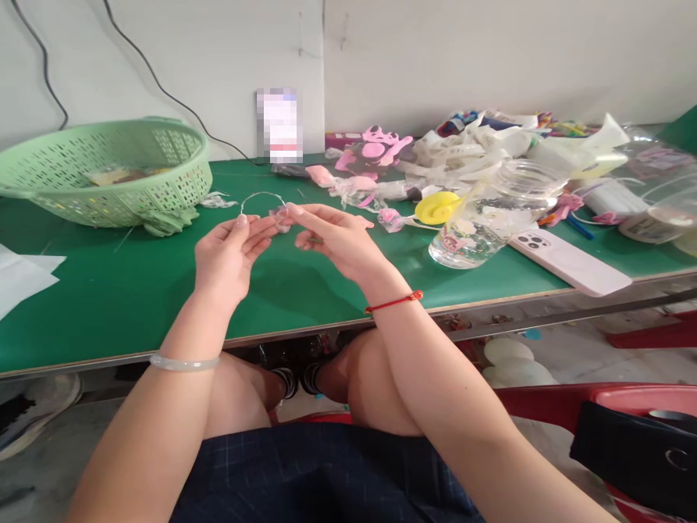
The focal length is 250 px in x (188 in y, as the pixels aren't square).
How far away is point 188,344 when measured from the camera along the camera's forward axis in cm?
20.3

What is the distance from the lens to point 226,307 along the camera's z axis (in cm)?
22.9

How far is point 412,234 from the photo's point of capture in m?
0.421

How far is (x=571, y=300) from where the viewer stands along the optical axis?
122.3 centimetres

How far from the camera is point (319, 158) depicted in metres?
0.586

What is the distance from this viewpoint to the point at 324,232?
9.74 inches

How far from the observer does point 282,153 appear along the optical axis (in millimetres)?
572

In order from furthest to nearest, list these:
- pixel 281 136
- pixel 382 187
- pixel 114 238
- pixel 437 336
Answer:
1. pixel 281 136
2. pixel 382 187
3. pixel 114 238
4. pixel 437 336

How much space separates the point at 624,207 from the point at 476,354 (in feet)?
2.663

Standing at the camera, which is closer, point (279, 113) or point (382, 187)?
point (382, 187)

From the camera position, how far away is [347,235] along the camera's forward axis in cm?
24.8

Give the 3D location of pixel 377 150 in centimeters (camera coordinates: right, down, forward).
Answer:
(5.2, -28.3, 50.4)

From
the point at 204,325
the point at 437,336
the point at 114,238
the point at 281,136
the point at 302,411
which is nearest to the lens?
the point at 204,325

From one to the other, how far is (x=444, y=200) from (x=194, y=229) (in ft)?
1.307

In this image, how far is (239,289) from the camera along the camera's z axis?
24.5 centimetres

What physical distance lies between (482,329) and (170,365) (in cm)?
118.9

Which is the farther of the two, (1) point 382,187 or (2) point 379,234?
(1) point 382,187

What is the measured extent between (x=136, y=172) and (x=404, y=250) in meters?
0.547

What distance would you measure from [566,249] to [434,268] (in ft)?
0.674

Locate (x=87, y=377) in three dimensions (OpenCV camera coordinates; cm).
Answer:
(-71.1, 42.0, 57.6)

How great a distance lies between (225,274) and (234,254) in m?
0.030

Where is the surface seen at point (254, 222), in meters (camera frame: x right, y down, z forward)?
(-0.107, -0.059, 0.276)

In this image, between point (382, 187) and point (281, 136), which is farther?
point (281, 136)
